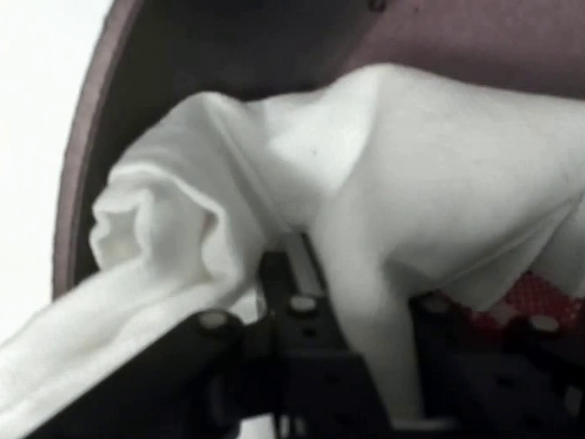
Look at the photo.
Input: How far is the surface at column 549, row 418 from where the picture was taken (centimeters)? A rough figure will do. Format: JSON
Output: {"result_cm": 10}
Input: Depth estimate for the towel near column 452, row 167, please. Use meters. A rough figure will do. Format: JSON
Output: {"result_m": 0.15}
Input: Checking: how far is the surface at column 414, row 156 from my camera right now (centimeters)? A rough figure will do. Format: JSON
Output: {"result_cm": 15}
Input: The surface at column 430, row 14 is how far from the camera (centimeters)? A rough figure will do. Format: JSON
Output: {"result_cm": 17}
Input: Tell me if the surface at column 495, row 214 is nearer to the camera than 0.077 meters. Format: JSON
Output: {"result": false}
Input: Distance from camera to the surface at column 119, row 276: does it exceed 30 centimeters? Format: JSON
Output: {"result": false}
